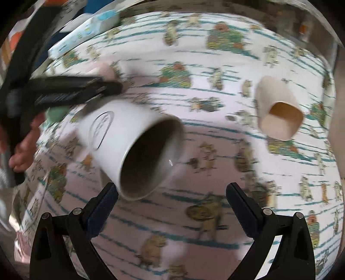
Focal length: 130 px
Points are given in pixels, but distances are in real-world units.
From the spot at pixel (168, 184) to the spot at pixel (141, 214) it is 0.045 m.
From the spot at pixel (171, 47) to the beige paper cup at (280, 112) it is 0.238 m.
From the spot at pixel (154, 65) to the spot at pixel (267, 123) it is 0.249 m.
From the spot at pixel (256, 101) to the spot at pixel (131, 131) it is 0.254 m.
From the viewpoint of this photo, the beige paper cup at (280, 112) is 0.173 m away.
